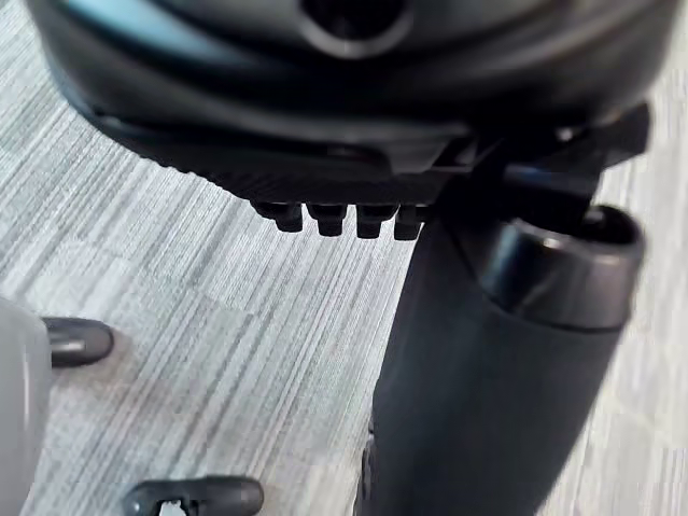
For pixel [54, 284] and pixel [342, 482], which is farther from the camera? Pixel [342, 482].
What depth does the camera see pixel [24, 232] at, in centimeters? 47 cm.
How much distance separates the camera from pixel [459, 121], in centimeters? 5 cm.
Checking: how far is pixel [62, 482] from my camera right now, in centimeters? 42 cm.
